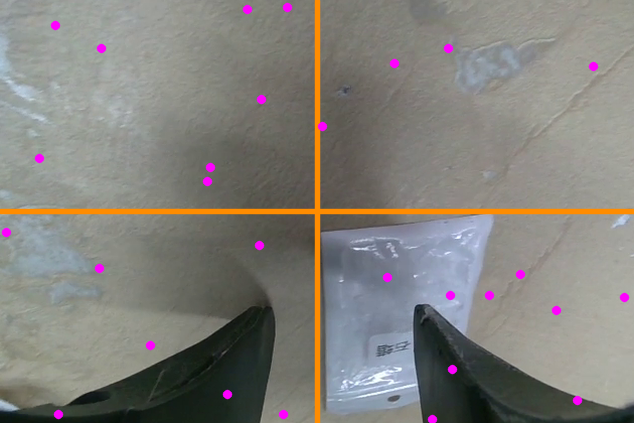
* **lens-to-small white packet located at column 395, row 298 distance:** 6.2 inches
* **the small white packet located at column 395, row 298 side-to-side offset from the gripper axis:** 0.8 inches to the right
